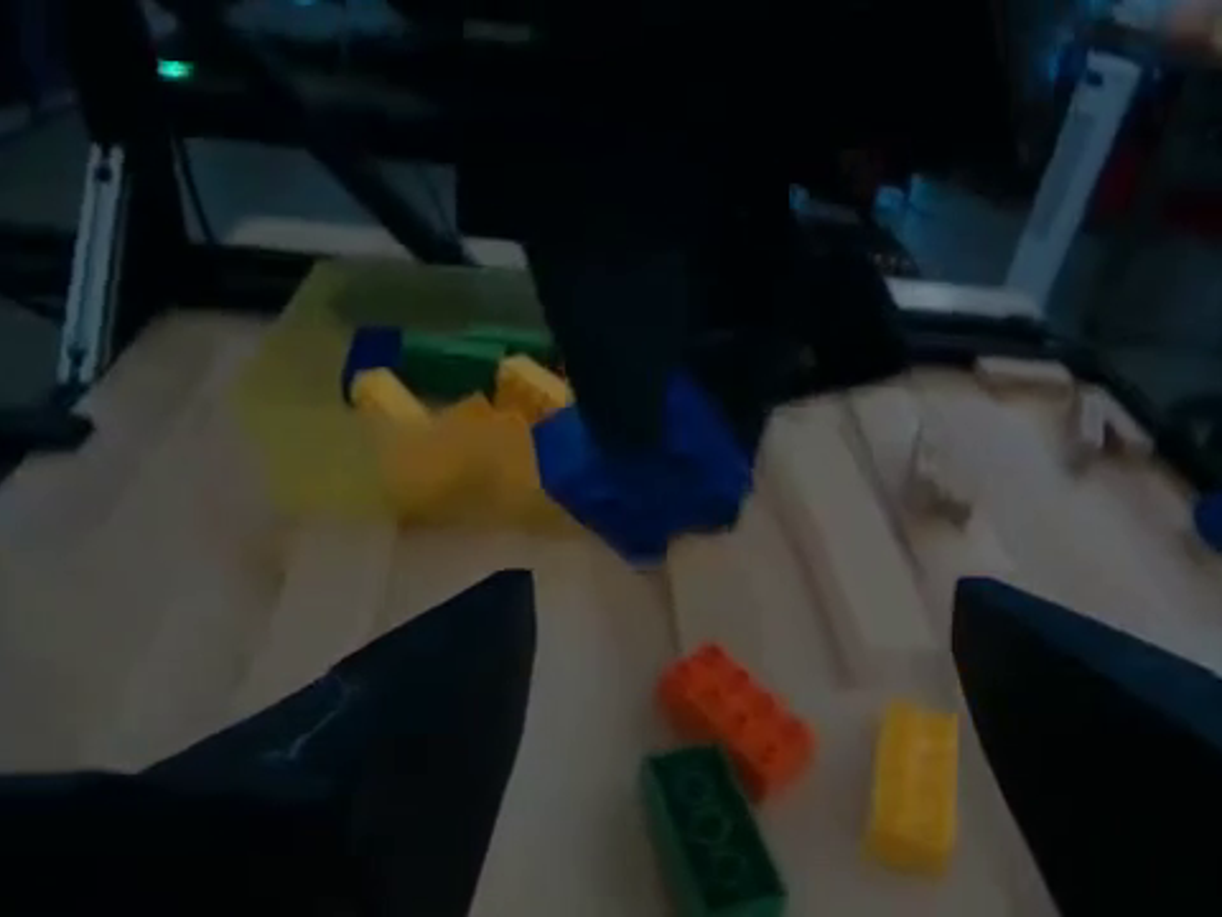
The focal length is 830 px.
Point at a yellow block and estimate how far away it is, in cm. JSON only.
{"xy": [912, 793], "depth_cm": 31.8}
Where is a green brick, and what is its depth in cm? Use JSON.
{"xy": [721, 874], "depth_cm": 27.8}
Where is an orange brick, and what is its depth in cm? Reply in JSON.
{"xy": [721, 709], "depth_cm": 33.7}
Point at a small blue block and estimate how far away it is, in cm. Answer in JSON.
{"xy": [375, 342], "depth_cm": 52.3}
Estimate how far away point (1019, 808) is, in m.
0.091
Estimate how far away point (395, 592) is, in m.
0.391
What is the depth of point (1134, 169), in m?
2.792
